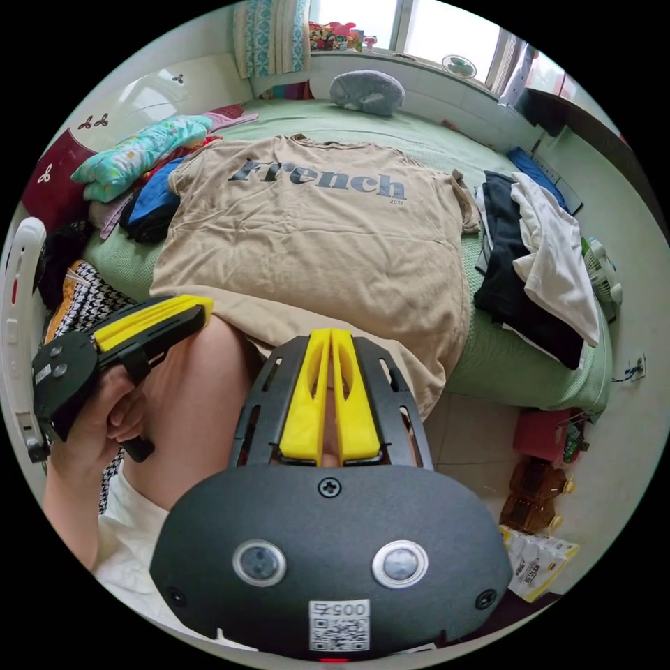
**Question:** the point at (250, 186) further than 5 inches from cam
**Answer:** yes

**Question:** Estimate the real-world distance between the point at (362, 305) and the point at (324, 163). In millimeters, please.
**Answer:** Best guess: 384 millimeters.

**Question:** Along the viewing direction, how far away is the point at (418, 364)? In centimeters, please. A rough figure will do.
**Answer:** 25 centimeters or so.

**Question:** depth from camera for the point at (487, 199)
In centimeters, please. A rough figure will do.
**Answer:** About 27 centimeters.

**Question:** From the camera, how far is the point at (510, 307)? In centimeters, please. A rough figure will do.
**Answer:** Somewhere near 20 centimeters.

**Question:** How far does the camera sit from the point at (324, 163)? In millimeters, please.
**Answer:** The depth is 349 millimeters.

